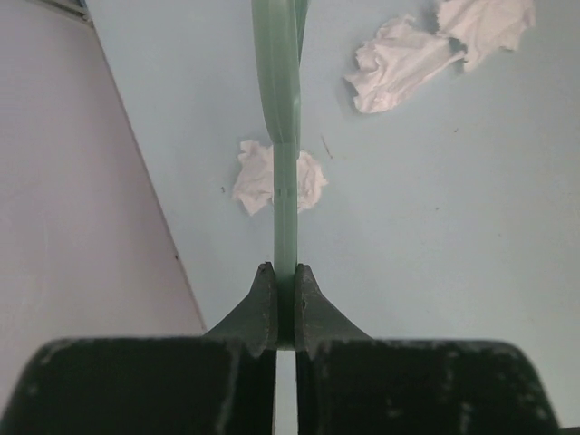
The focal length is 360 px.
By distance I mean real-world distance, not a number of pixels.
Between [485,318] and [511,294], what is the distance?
0.032m

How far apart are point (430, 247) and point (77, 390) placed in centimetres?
33.6

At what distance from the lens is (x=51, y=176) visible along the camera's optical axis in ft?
1.375

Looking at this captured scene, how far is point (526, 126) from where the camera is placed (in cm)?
28.8

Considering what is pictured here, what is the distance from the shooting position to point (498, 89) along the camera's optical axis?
0.293 metres

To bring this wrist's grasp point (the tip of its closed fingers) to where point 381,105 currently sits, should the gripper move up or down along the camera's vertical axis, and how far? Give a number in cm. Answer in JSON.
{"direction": "up", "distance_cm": 12.1}

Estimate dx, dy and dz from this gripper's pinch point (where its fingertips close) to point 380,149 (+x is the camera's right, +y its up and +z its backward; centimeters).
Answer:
(8.6, 8.6, -19.2)

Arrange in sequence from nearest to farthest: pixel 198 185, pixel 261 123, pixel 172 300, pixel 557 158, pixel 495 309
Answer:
1. pixel 557 158
2. pixel 495 309
3. pixel 261 123
4. pixel 198 185
5. pixel 172 300

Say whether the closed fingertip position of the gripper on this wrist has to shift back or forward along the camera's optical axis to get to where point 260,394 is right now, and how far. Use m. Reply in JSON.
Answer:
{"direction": "back", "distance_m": 0.097}

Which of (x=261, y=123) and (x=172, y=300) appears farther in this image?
(x=172, y=300)

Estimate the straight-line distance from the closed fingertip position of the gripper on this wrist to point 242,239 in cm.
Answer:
28.0

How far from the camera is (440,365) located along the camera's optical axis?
3.4cm

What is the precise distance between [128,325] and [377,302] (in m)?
0.303

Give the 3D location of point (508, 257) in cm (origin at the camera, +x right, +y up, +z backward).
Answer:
(18.8, -3.3, -30.6)

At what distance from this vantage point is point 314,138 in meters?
0.368

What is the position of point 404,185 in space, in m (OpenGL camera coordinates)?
(0.106, 0.033, -0.336)

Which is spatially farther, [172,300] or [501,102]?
[172,300]

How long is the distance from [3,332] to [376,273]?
14.28 inches

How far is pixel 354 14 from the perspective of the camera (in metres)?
0.335

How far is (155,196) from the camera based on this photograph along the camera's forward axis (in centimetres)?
48.0

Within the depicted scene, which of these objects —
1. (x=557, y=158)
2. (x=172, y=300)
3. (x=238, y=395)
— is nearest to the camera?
(x=238, y=395)

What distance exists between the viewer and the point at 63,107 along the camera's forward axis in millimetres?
464

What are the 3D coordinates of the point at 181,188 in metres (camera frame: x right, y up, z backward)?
(-0.143, 0.040, -0.453)

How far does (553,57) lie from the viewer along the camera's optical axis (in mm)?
275

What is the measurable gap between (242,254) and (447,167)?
244 mm

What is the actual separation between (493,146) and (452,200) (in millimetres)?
56
